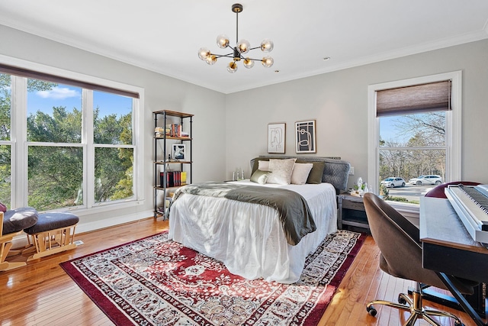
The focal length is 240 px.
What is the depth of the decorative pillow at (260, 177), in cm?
400.0
